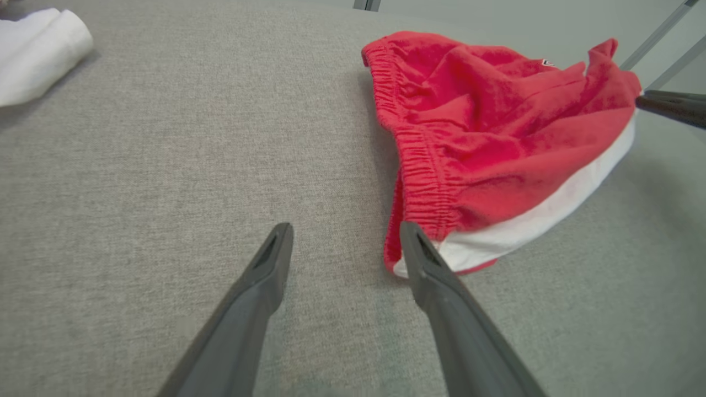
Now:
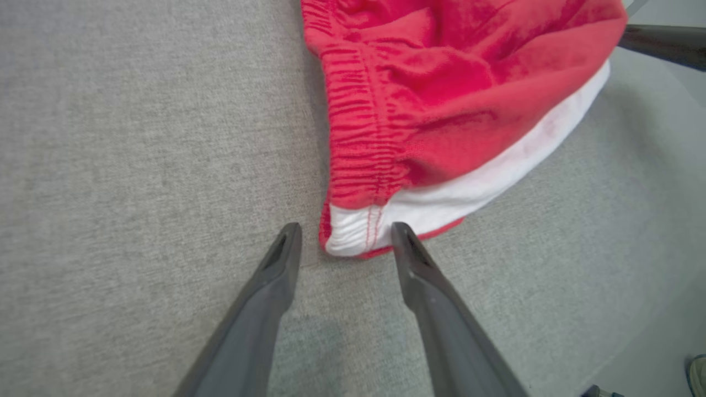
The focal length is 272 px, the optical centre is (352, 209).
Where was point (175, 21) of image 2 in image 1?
[279, 97]
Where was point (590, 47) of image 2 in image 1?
[600, 130]
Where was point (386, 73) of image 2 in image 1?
[441, 149]
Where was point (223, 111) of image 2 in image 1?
[312, 163]
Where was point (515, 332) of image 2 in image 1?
[543, 366]
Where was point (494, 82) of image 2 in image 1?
[522, 154]
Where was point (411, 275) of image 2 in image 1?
on the gripper
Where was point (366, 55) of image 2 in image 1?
[427, 137]
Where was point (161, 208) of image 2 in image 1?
[268, 230]
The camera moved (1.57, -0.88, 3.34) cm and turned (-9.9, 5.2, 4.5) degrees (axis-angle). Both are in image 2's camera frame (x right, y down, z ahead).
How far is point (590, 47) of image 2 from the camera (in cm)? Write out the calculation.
Same point in image 1: (600, 130)
Lens distortion: too large to triangulate
Depth by eye ≈ 10.9 cm
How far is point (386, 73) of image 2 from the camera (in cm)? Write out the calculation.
Same point in image 1: (441, 149)
Lens distortion: small
With the camera's turn undone = (441, 149) rotated by (9.9, -5.2, -4.5) degrees = (412, 93)
Disparity in x = 412 - 386 = 26 px
Pixels from centre = 412 - 352 = 60 px
Depth = (focal length × move right - pixels from centre × move ahead) / disparity = (272 × 1.57 - 60 × 3.34) / 26 = (427.04 - 200.4) / 26 = 226.64 / 26 = 8.7 cm
